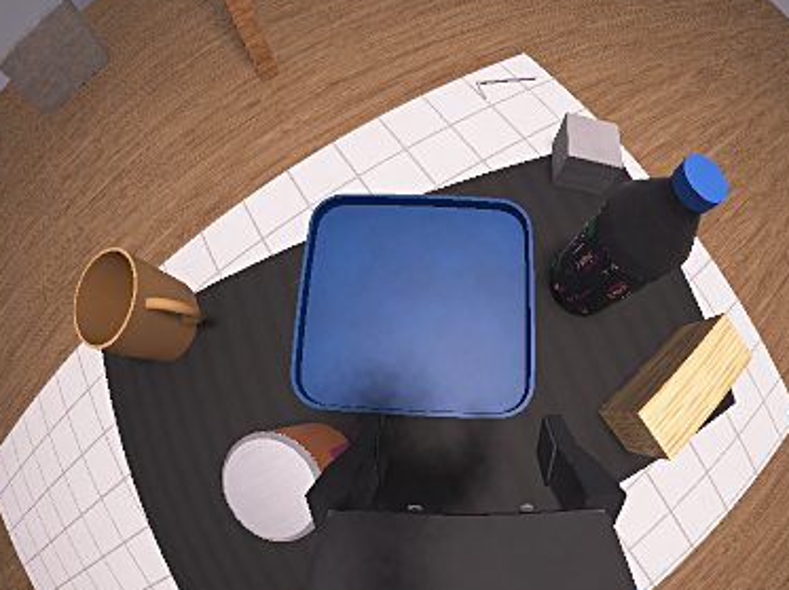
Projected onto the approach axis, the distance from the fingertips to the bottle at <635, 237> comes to 3.0 in.
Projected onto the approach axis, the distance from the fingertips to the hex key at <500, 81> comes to 13.6 in.
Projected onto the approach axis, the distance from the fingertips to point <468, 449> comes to 4.8 in.
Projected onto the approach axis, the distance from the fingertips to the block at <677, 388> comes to 3.6 in.
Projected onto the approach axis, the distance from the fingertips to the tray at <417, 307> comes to 7.4 in.
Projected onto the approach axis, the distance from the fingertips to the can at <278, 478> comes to 0.9 in.
